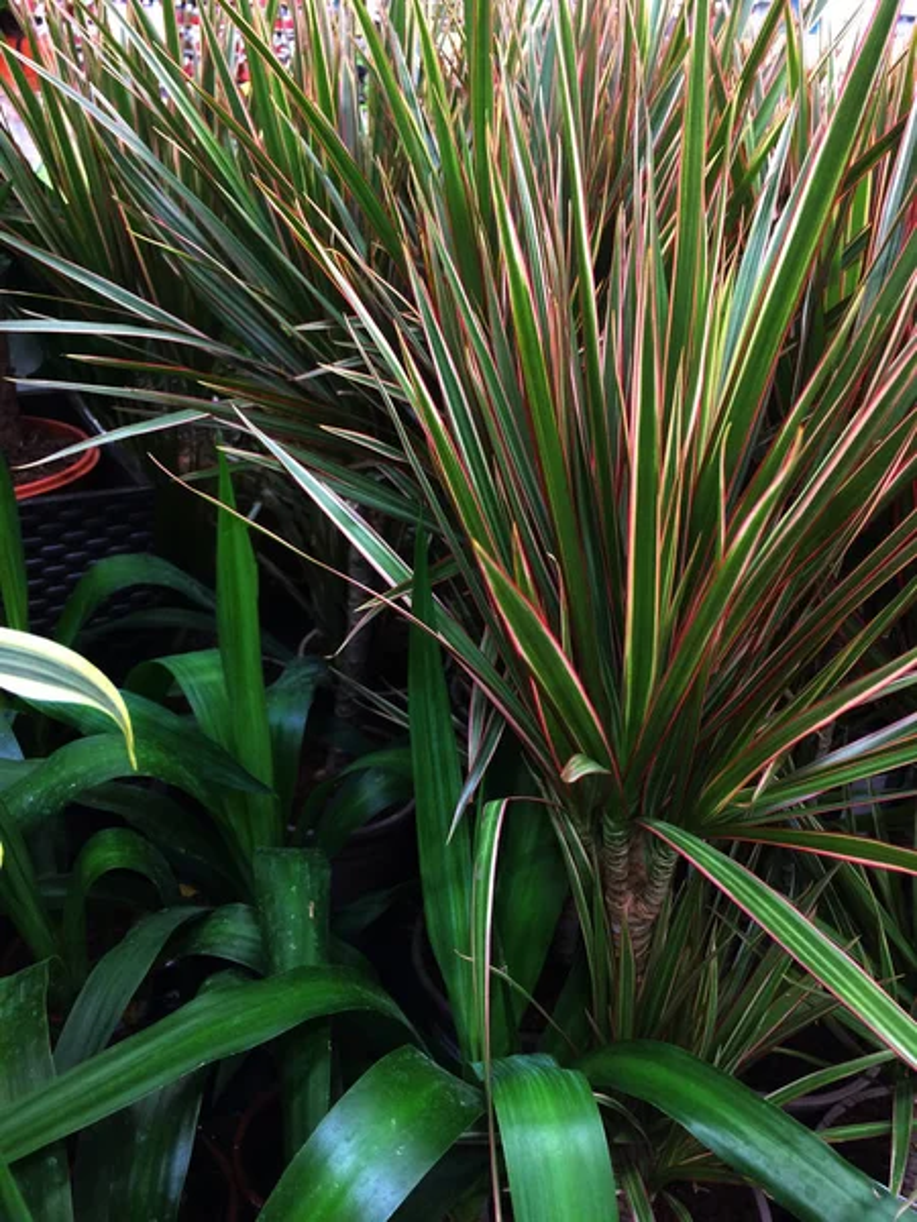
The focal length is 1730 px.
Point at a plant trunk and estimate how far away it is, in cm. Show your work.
Pixel: (634, 884)
Edges: (630, 827), (638, 974)
Size in the image = sqrt((638 - 630)**2 + (974 - 827)**2) = 147 px
Actual size ~ 8.8 cm
Distance = focal length * actual size / size in the image = 1730 * 8.8 / 147 = 103.6 cm
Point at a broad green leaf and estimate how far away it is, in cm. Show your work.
Pixel: (296, 948)
Edges: (288, 850), (292, 1155)
Size in the image = sqrt((292 - 288)**2 + (1155 - 850)**2) = 305 px
Actual size ~ 18.8 cm
Distance = focal length * actual size / size in the image = 1730 * 18.8 / 305 = 106.6 cm
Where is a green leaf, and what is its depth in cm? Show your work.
Pixel: (437, 809)
Edges: (420, 540), (465, 1049)
Size in the image = sqrt((465 - 420)**2 + (1049 - 540)**2) = 511 px
Actual size ~ 31.1 cm
Distance = focal length * actual size / size in the image = 1730 * 31.1 / 511 = 105.3 cm
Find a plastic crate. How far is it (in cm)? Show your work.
Pixel: (82, 522)
Edges: (47, 632), (84, 404)
Size in the image = sqrt((84 - 47)**2 + (632 - 404)**2) = 231 px
Actual size ~ 21.7 cm
Distance = focal length * actual size / size in the image = 1730 * 21.7 / 231 = 162.5 cm
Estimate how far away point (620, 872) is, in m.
1.028
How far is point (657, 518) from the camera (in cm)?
89.0
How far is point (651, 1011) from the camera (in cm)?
109.0
